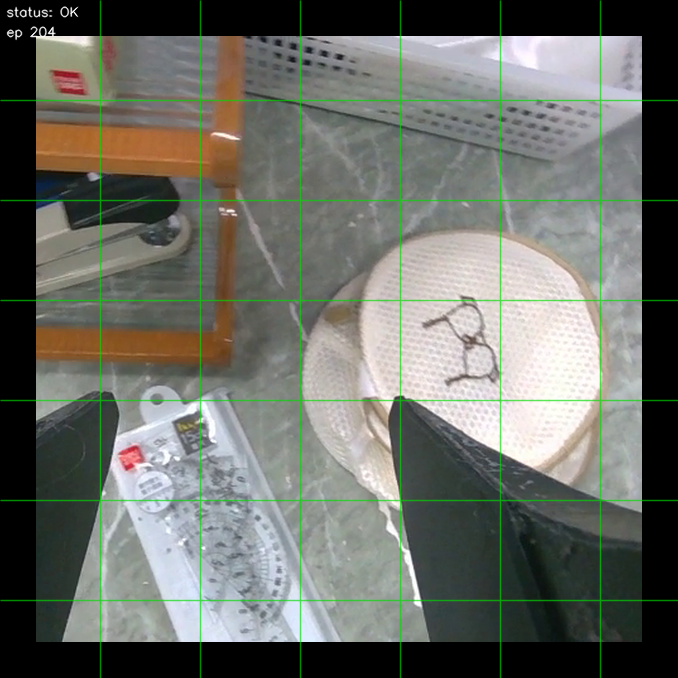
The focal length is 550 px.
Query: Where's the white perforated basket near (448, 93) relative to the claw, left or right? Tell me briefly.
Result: Measured against the claw, the white perforated basket near (448, 93) lies right.
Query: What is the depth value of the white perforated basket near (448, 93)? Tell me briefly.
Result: The depth of the white perforated basket near (448, 93) is 37.2 cm.
